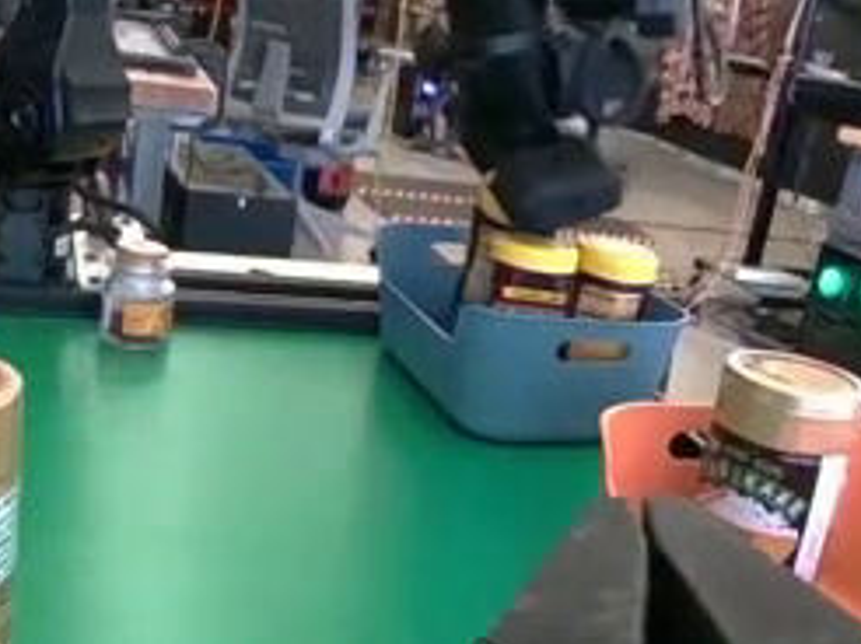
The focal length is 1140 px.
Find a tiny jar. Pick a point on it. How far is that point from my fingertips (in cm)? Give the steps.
Where the fingertips would meet: at (620, 563), depth ≈ 10.9 cm
Tiny jar: at (138, 288), depth ≈ 70.1 cm
Forward = object depth - fingertip depth = 70.1 - 10.9 = 59.2 cm
Right of the fingertips ≈ -24.1 cm
Down from the fingertips ≈ -6.9 cm
Straight-line distance = √(forward² + right² + down²) = √(59.2² + (-24.1)² + (-6.9)²) = 64.3 cm
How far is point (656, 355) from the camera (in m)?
0.685
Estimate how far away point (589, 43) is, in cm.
61.5
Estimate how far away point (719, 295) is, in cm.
401.3
